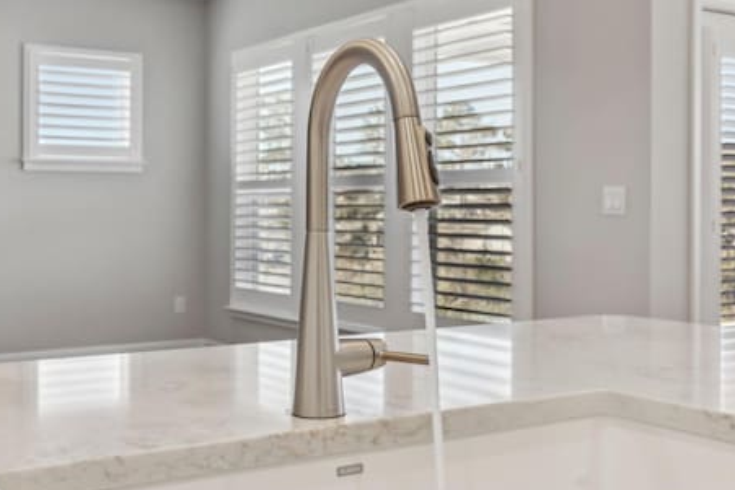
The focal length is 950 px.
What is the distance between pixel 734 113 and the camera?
4140mm

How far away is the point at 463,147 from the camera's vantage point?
15.1 feet

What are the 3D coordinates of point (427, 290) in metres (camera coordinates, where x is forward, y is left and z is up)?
(0.85, -0.05, -0.04)

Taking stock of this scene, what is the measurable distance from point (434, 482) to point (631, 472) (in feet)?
0.88

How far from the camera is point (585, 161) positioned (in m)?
4.08

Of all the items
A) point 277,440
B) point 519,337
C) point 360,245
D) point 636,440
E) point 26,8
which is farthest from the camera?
point 26,8

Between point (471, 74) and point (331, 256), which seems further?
point (471, 74)

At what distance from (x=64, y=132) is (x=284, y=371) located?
5564 millimetres

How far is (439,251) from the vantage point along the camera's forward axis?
4732 mm

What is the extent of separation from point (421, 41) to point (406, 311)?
1416mm

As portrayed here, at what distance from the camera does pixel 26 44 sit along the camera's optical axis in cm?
634

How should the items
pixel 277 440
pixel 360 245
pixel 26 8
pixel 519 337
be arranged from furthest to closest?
pixel 26 8 > pixel 360 245 > pixel 519 337 > pixel 277 440

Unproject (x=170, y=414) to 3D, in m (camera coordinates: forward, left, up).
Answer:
(1.09, 0.23, -0.20)

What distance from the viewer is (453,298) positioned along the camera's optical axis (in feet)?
15.3

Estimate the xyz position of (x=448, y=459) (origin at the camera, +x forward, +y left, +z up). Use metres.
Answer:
(1.10, -0.09, -0.25)

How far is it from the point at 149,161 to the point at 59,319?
130cm

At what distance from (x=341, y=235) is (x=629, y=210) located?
2041 mm

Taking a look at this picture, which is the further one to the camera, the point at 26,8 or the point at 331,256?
the point at 26,8

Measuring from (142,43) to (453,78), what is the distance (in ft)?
10.1

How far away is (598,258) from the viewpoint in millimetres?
4051

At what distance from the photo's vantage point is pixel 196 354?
1554mm

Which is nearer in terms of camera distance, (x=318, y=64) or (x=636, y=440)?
(x=636, y=440)

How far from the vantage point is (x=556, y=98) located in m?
4.19
